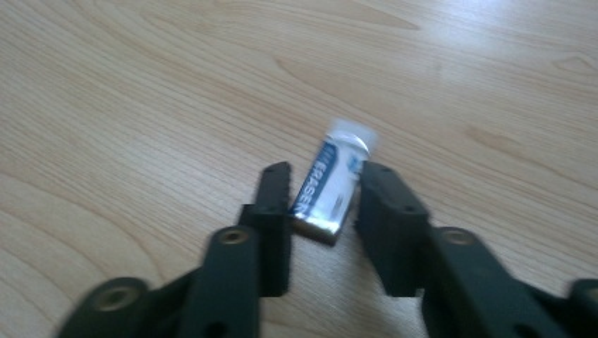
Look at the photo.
depth reading for the small blue-and-white eraser @ 332,183 - 10.3 cm
farther from lens, point 449,69 or point 367,309 - Point 449,69
point 195,175 depth (from camera) - 12.1 cm
point 38,30 camera distance - 16.2 cm
measured distance point 449,69 to the small blue-and-white eraser @ 332,183 - 8.7 cm
